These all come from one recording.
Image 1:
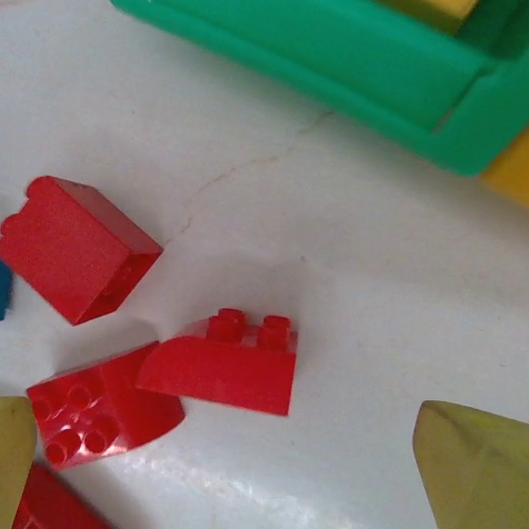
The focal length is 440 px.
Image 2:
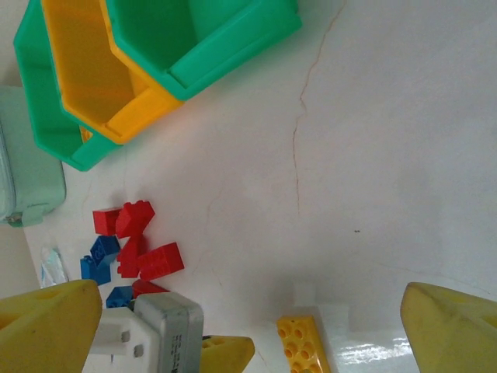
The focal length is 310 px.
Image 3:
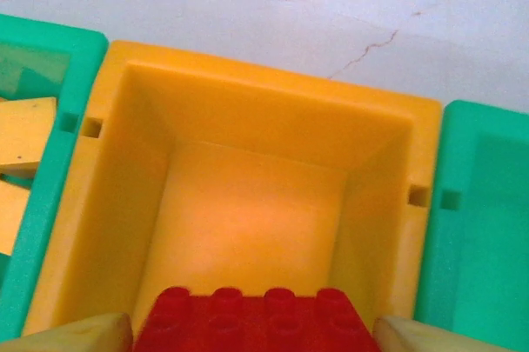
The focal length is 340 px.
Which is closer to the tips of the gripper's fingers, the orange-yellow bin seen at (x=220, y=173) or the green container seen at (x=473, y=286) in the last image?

orange-yellow bin

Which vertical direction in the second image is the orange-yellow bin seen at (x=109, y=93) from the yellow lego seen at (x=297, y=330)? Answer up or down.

up

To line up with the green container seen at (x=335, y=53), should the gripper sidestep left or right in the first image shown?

right

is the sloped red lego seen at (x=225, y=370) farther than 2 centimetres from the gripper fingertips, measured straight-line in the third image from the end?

Yes.

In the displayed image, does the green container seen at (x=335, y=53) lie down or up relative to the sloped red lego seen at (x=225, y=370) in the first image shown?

up

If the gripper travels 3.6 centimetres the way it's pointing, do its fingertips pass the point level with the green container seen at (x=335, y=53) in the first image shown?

No.

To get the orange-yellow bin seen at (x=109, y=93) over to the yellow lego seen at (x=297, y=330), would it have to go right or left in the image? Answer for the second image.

right

